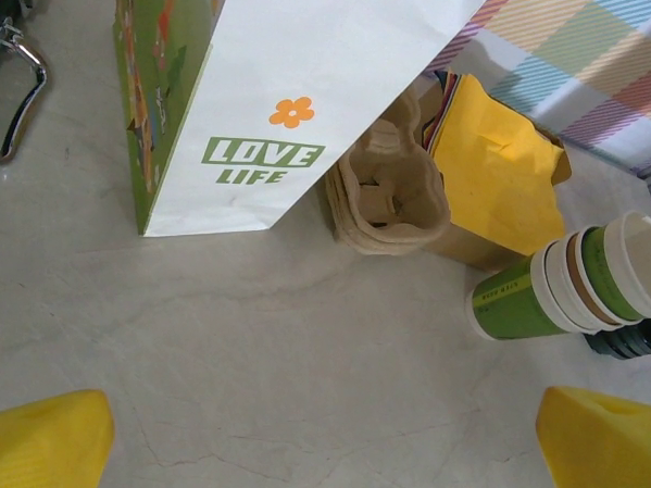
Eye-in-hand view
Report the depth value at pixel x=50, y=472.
7.3cm
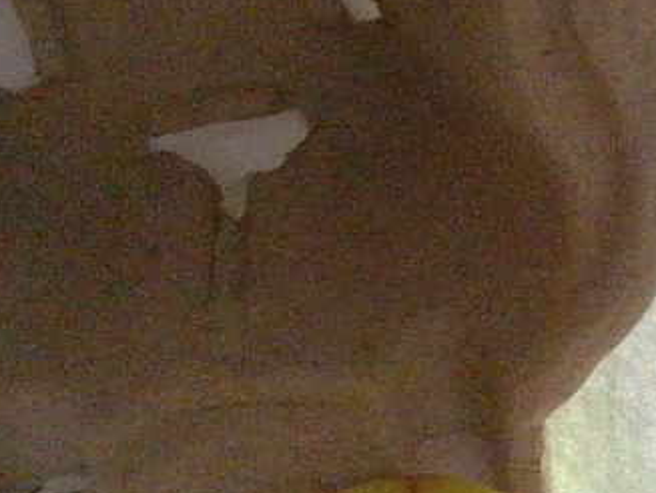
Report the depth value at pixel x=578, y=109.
9.2cm
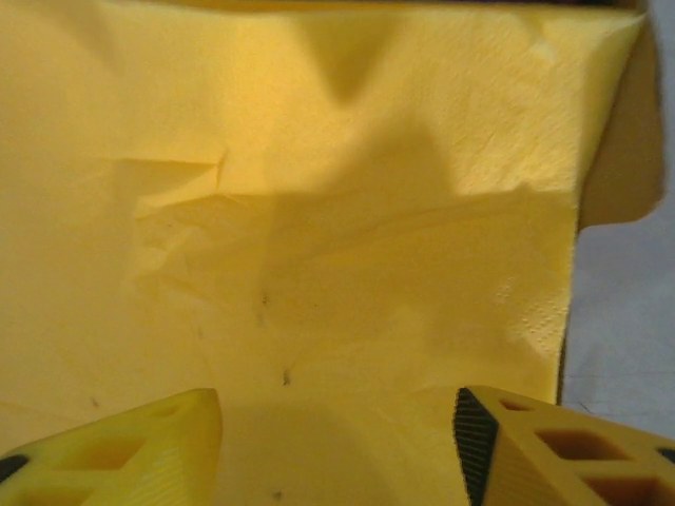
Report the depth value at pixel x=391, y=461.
11.9cm
